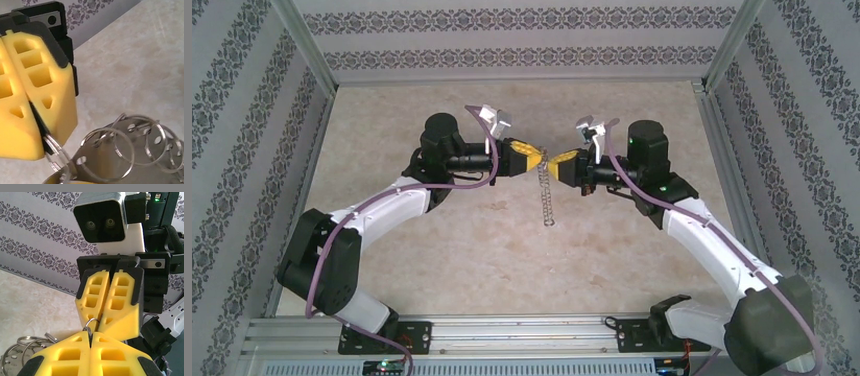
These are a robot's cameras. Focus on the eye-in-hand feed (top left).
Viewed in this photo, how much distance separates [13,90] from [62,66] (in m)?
0.025

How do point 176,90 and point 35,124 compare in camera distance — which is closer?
point 35,124

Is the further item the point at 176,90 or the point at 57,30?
the point at 176,90

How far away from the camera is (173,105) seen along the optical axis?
46.0cm

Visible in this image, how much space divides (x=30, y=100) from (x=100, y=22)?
2.524 ft

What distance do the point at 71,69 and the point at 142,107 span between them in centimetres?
38.8

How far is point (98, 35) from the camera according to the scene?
2.529ft

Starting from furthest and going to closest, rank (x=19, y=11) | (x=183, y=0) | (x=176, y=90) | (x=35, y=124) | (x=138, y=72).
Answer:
(x=183, y=0) > (x=138, y=72) > (x=176, y=90) > (x=19, y=11) > (x=35, y=124)

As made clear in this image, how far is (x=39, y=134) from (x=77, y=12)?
2.420 feet

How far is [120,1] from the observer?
84.0 centimetres

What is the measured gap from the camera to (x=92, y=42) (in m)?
0.758

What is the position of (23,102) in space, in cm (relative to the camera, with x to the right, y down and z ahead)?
(-2.8, 0.4, 9.8)

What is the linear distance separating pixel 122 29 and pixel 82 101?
280 millimetres

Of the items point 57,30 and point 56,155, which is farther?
point 57,30

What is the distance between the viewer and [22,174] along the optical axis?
1.553 ft

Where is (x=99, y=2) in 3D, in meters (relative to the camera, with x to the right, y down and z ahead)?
(0.021, -0.280, 0.805)

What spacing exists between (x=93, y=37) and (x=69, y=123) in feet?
2.265

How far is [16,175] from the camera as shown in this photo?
478 mm

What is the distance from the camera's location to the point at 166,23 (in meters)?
0.666

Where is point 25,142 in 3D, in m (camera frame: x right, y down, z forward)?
(-0.026, 0.020, 0.094)

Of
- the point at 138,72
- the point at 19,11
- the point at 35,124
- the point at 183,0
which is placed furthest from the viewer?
the point at 183,0

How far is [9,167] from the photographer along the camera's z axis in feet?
1.652

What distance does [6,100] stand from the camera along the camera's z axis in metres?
0.097
